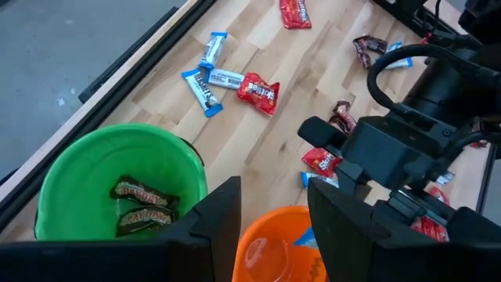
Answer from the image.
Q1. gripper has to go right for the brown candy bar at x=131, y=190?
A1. No

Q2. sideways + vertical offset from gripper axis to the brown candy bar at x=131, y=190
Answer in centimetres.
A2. The in-plane displacement from the gripper axis to the brown candy bar at x=131, y=190 amounts to 19 cm left and 13 cm down.

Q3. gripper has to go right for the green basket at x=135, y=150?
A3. No

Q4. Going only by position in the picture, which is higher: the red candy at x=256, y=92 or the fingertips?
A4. In the picture, the red candy at x=256, y=92 appears higher than the fingertips.

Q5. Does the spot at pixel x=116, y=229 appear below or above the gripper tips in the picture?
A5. In the picture, the spot at pixel x=116, y=229 is below the gripper tips.

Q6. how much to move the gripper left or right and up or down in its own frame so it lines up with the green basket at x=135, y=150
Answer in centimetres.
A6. Aligning the claw with the green basket at x=135, y=150 in gripper coordinates takes 17 cm left and 7 cm down.

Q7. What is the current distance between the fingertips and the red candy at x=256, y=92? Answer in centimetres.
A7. The red candy at x=256, y=92 sits 38 cm from the gripper's fingertips.

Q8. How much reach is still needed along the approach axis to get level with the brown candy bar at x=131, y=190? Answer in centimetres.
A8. The remaining forward travel before the fingers are even with the brown candy bar at x=131, y=190 is 22 cm.

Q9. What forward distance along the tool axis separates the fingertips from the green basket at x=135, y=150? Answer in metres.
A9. The remaining forward travel before the fingers are even with the green basket at x=135, y=150 is 0.22 m.

